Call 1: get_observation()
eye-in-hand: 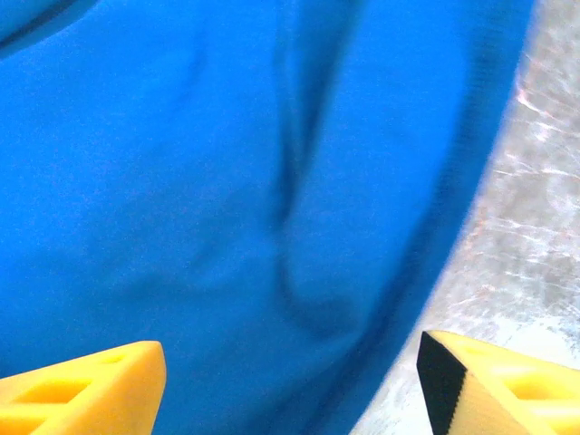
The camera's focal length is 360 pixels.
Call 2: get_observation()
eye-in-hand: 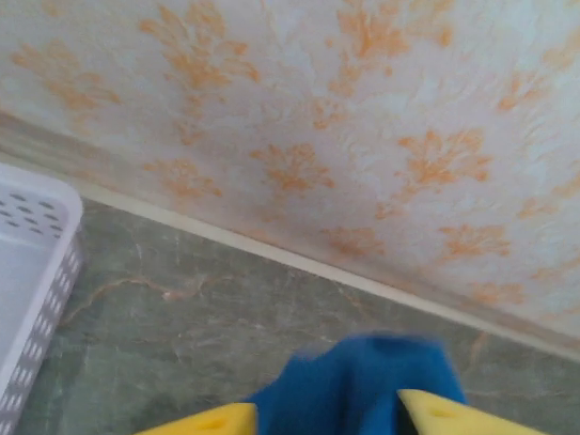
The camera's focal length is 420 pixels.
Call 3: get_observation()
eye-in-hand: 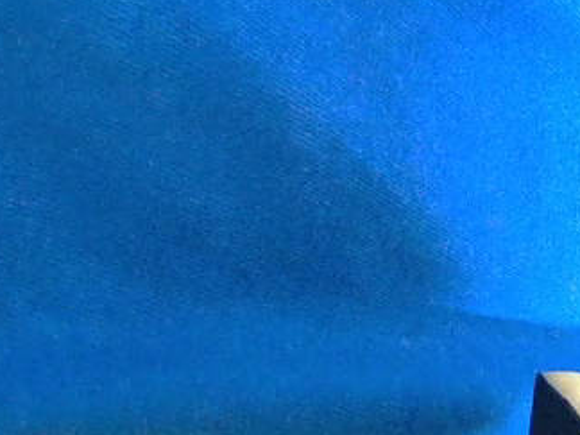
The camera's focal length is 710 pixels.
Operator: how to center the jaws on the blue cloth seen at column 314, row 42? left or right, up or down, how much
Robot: left 0.5 centimeters; up 4.5 centimeters
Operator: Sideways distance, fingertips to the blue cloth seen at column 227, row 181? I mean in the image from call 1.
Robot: left 3.6 centimeters
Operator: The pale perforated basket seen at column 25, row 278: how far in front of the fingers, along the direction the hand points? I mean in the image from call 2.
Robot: 17.5 centimeters
